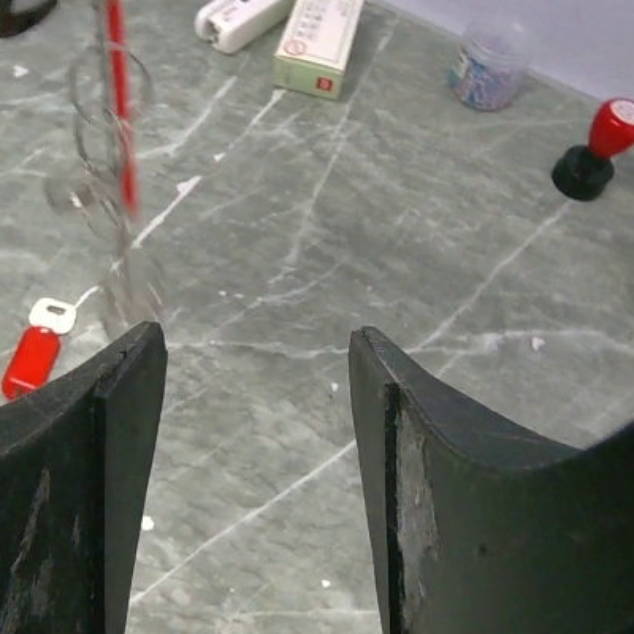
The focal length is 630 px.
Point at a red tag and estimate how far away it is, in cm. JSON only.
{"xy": [35, 357], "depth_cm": 35.9}
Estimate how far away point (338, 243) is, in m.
0.43
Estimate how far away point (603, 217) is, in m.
0.47
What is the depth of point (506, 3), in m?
0.56
